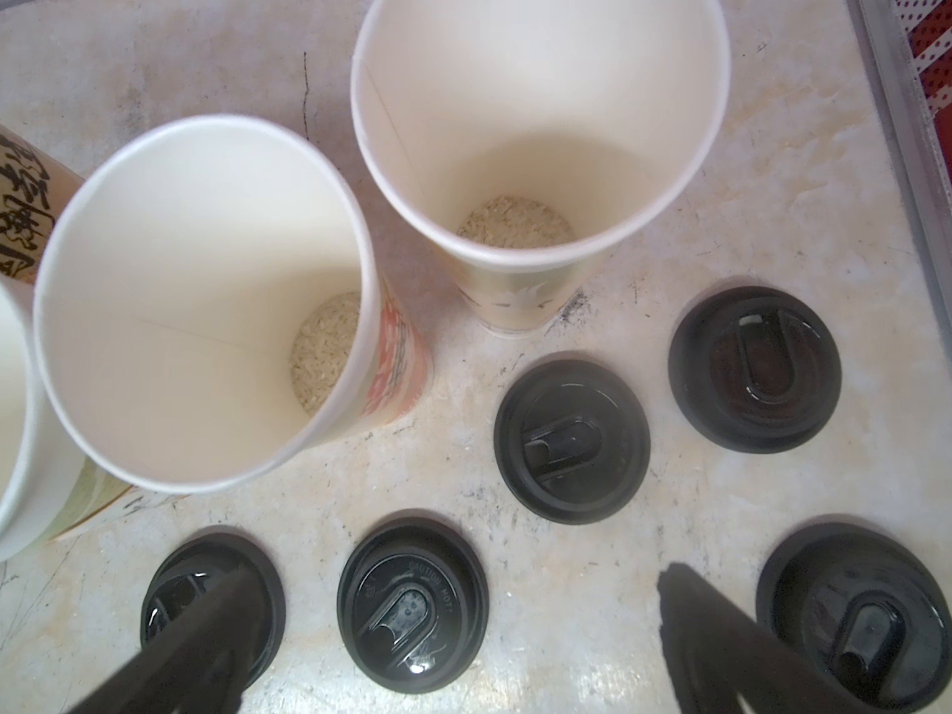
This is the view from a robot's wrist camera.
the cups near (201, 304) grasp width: 8.9 cm
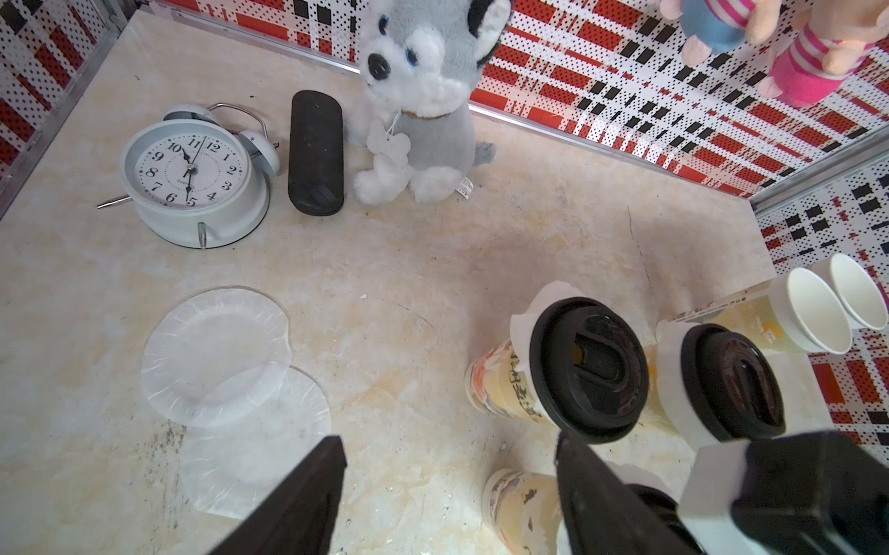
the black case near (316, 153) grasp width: 6.0 cm
